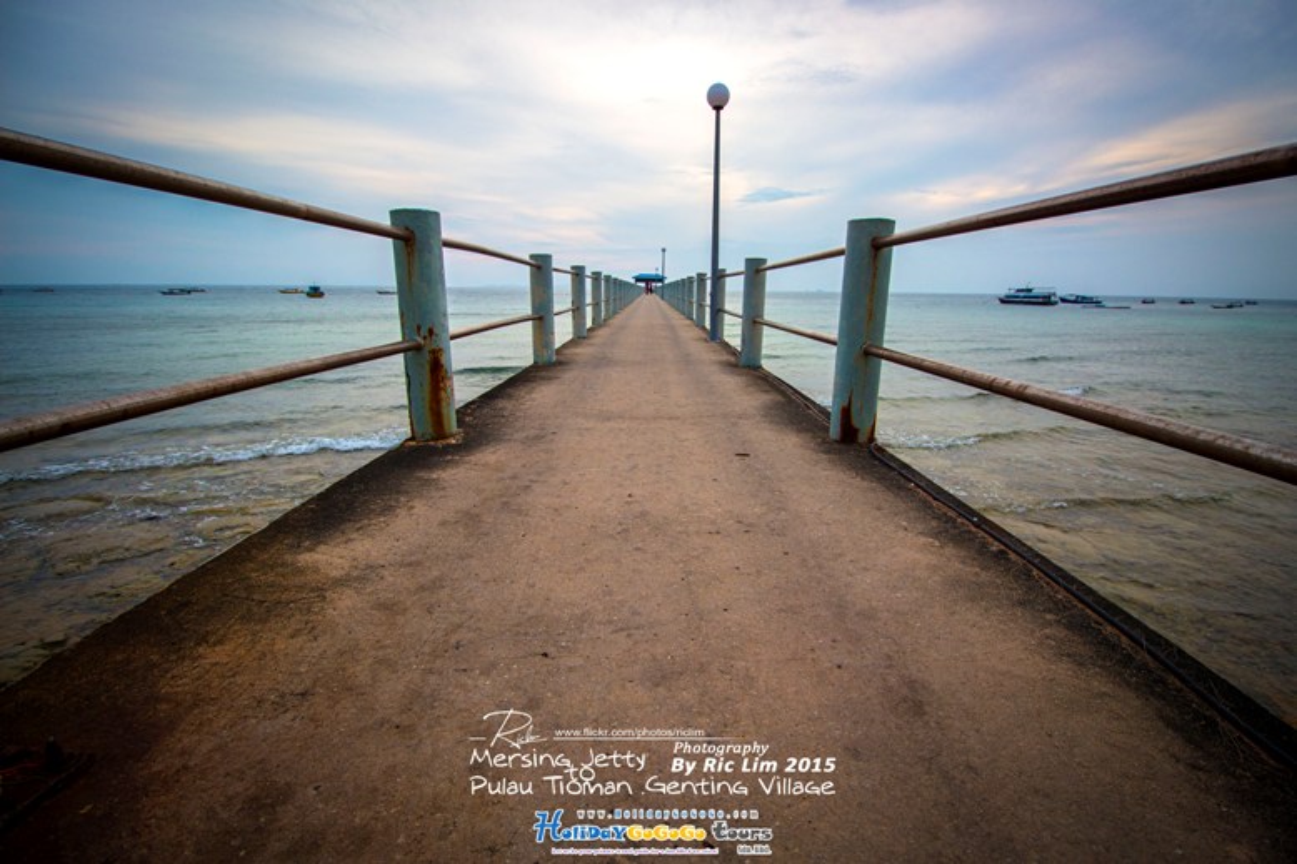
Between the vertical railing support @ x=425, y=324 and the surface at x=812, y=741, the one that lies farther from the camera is the vertical railing support @ x=425, y=324.
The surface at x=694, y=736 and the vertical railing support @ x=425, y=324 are 2.3 m apart.
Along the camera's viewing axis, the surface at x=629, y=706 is 1.6 m out.
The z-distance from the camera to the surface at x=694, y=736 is 1.6 m.
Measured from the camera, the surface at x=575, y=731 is 1.6 m away.
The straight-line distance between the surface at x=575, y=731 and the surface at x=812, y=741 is 0.6 m.
